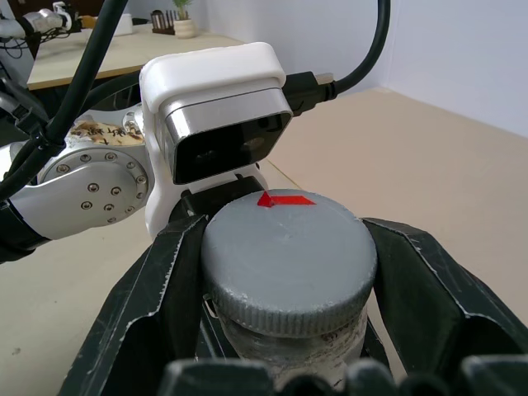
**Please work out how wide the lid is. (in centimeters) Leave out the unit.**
4.5

